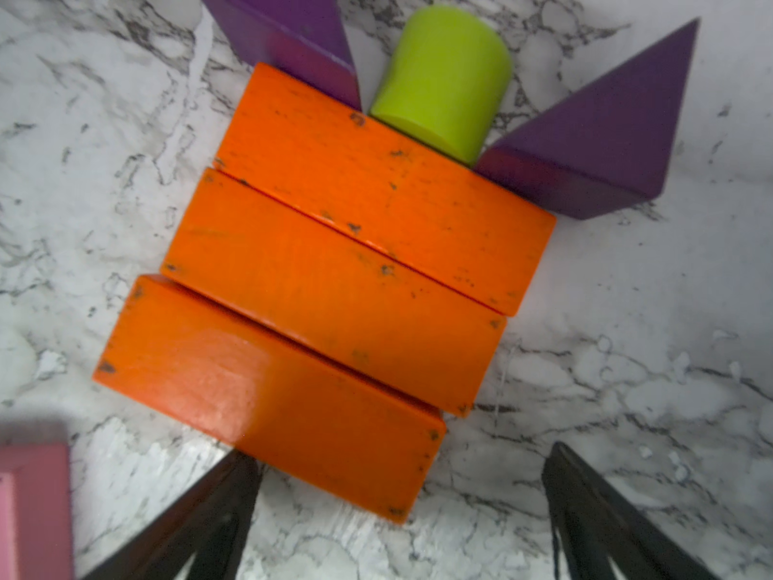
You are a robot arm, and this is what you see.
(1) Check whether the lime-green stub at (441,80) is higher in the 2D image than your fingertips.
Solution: Yes
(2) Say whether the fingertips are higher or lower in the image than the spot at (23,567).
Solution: Higher
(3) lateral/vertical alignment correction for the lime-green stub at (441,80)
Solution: 0.3 inches right; 3.7 inches up
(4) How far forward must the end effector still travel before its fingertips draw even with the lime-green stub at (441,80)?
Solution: Approximately 1.4 inches
